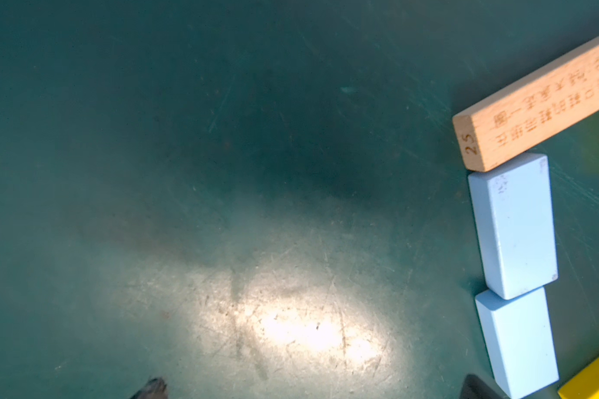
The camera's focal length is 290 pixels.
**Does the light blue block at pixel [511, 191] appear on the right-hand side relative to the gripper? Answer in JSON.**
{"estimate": true}

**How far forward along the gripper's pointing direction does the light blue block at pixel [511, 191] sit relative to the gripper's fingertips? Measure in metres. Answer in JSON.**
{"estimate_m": 0.054}

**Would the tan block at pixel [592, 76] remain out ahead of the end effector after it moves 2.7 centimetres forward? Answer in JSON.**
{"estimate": true}

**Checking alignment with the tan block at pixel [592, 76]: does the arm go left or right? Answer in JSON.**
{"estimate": "right"}

